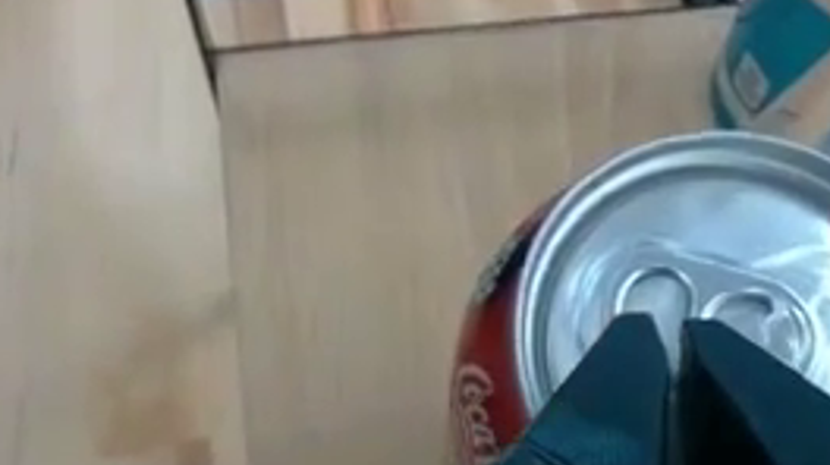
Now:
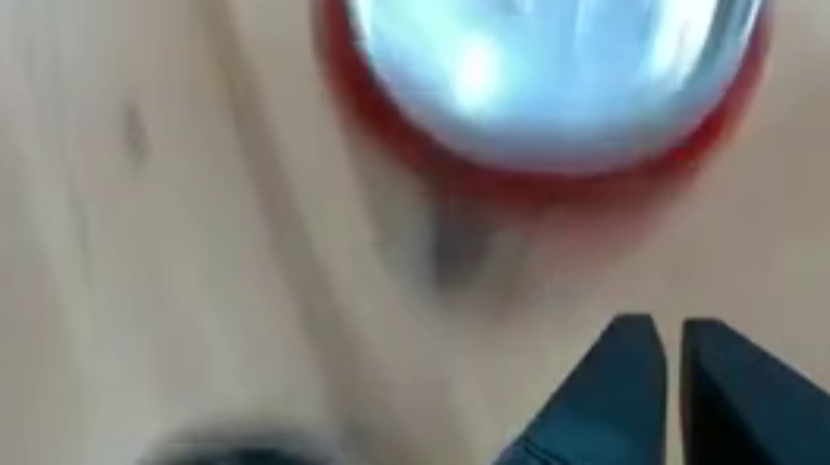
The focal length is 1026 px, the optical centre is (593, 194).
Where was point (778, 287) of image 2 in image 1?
out of view
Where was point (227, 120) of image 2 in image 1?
out of view
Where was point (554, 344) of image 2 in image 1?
out of view
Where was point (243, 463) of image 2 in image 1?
out of view
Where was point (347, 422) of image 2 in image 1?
out of view
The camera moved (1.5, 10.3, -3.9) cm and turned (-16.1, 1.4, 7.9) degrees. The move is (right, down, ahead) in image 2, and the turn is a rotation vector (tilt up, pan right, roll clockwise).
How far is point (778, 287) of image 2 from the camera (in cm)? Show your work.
Match in image 1: out of view, so can't triangulate
Depth: about 24.8 cm
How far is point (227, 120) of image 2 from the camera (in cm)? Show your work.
Match in image 1: out of view, so can't triangulate
Depth: about 39.2 cm
